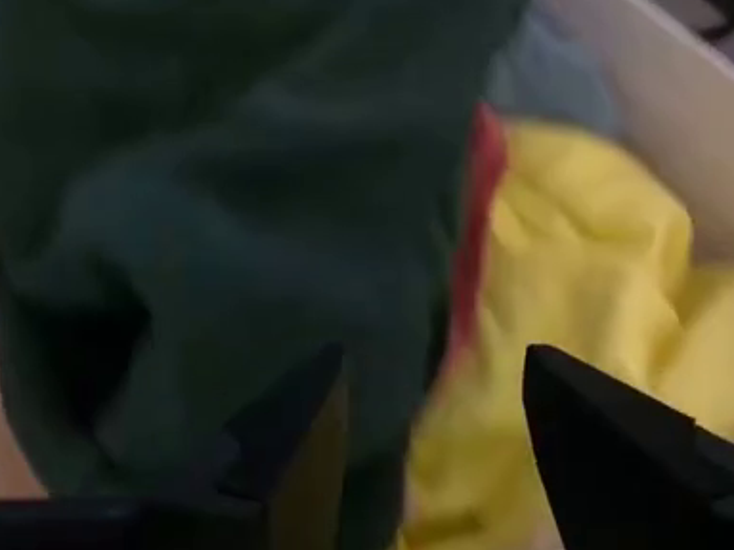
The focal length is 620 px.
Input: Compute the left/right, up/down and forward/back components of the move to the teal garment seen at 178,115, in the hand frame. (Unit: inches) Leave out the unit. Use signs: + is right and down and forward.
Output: -3.7, -0.8, 6.8
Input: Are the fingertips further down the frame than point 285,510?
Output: no
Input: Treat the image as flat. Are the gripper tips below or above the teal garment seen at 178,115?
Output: below
